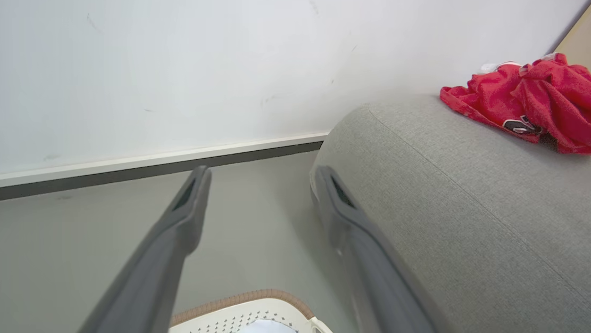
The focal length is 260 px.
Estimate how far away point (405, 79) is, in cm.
85.3
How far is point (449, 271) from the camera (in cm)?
34.4
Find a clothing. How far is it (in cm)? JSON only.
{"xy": [529, 98], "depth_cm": 38.2}
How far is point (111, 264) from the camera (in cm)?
50.2
